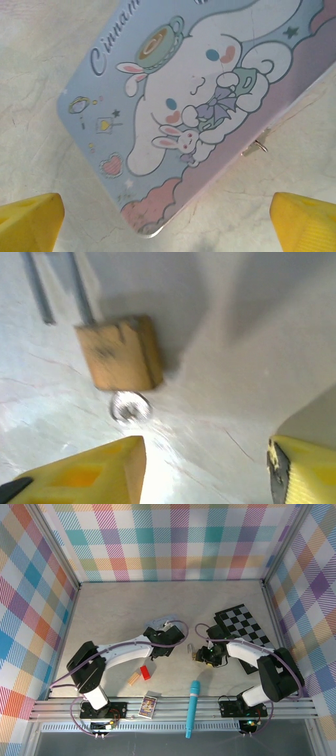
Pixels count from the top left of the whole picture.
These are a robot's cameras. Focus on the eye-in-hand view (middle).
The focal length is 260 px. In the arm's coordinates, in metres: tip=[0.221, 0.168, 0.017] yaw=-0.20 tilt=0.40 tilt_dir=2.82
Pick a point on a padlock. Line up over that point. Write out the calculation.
Padlock: pixel (120, 353)
Going straight down, the gripper lands at: (215, 432)
Error right in the image ≈ -0.030 m
Error up in the image ≈ 0.035 m
Image right, in the arm's axes = (cos(yaw), sin(yaw)) = (cos(-0.20), sin(-0.20)) = (0.980, -0.199)
Image up, in the arm's axes = (-sin(yaw), cos(yaw)) = (0.199, 0.980)
Move = error right × image right + error up × image up = -0.030 × (0.980, -0.199) + 0.035 × (0.199, 0.980) = (-0.022, 0.040) m
New position = tip + move = (0.221, 0.168) + (-0.022, 0.040) = (0.199, 0.208) m
Length of the move = √((-0.022)² + 0.040²) = 0.046 m
Lined up before moving (within 0.02 m)? 0.046 ≥ 0.02, so no
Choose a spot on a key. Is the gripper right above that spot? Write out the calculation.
Key: pixel (130, 407)
Going straight down, the gripper lands at: (215, 432)
Error right in the image ≈ -0.041 m
Error up in the image ≈ 0.001 m
Image right, in the arm's axes = (cos(yaw), sin(yaw)) = (cos(-0.20), sin(-0.20)) = (0.980, -0.199)
Image up, in the arm's axes = (-sin(yaw), cos(yaw)) = (0.199, 0.980)
Move = error right × image right + error up × image up = -0.041 × (0.980, -0.199) + 0.001 × (0.199, 0.980) = (-0.040, 0.009) m
New position = tip + move = (0.221, 0.168) + (-0.040, 0.009) = (0.181, 0.177) m
Length of the move = √((-0.040)² + 0.009²) = 0.041 m
Lined up (within 0.02 m)? 0.041 ≥ 0.02, so no
